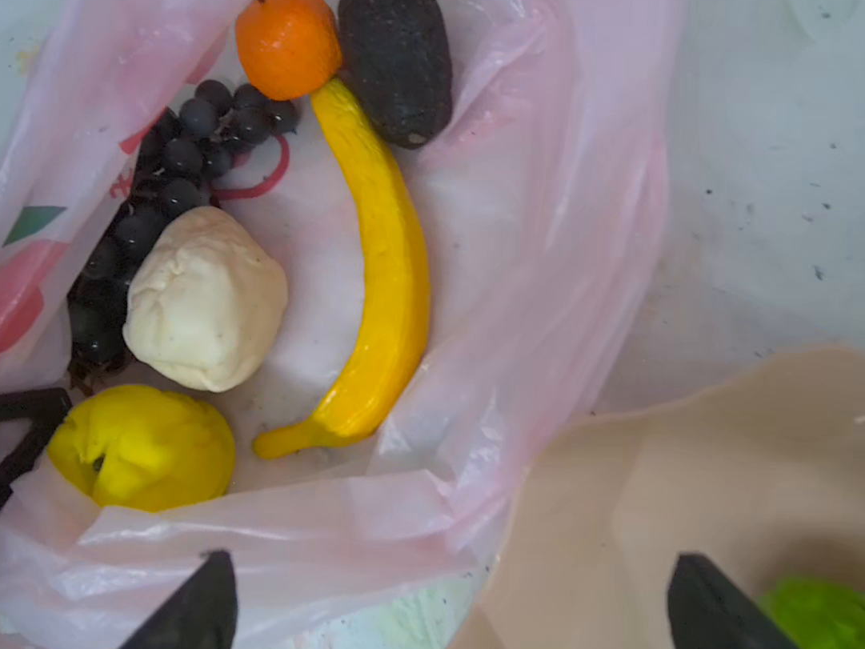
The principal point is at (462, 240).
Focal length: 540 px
Operator: Output the position of the dark avocado minus the position of the fingertips, along camera axes x right, y down, z forward, in mm.
Robot: (-26, -142, 159)
Operator: Along the camera's axes (x right, y down, z forward), how many mm is the lemon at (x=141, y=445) from the gripper's fingertips in x, in y, and in z? Make each value positive if it lies on that axis's positive side of the fingertips.
Robot: (-123, 12, 120)
